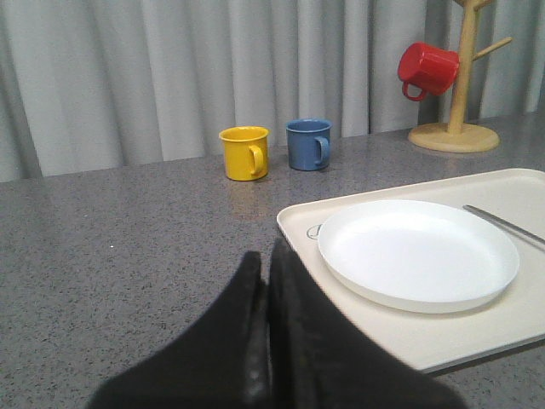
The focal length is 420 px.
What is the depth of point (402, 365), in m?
0.063
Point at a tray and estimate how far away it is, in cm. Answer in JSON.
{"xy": [438, 341], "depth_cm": 31.5}
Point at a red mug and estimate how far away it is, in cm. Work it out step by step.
Location: (428, 67)
Edges: (398, 65), (452, 81)
Size in the image = sqrt((452 - 398)**2 + (81 - 65)**2) = 56 px
Real size ~ 9.3 cm
Depth = focal length * real size / size in the image = 420 * 9.3 / 56 = 69.8 cm
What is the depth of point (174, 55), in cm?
69.3
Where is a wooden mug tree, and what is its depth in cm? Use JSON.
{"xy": [453, 136], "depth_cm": 75.1}
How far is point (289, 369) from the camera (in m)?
0.074
